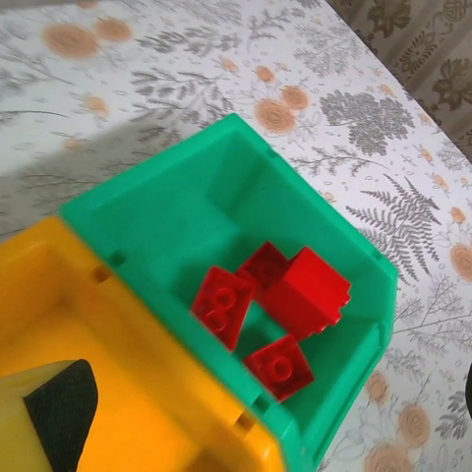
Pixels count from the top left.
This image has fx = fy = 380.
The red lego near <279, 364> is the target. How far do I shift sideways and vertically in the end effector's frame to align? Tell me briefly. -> Shift 2 millimeters right and 100 millimeters down.
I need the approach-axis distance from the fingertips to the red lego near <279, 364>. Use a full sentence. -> The along-axis distance from the fingertips to the red lego near <279, 364> works out to 107 millimeters.
